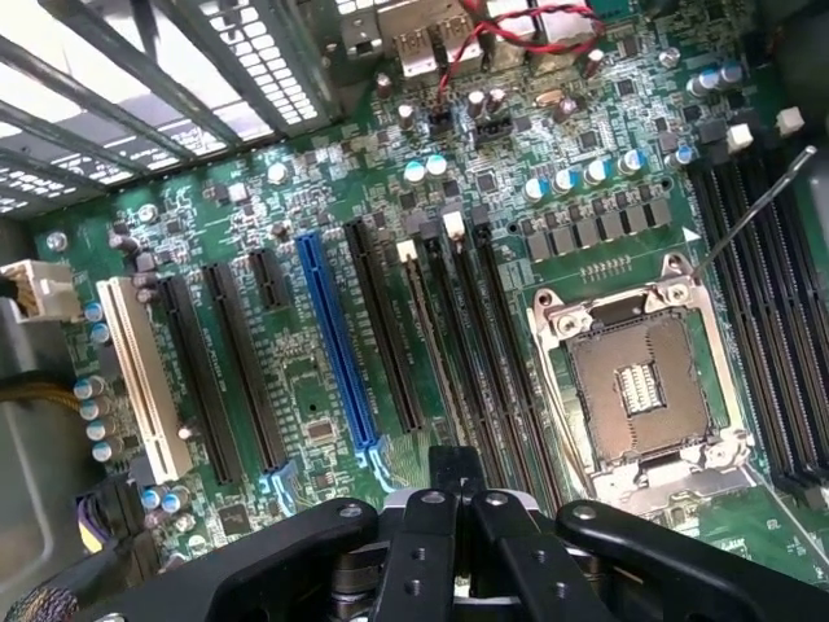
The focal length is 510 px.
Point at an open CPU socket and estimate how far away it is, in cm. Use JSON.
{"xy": [641, 389], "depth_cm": 21.4}
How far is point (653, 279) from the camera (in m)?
0.213
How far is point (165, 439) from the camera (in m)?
0.205
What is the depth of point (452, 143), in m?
0.213
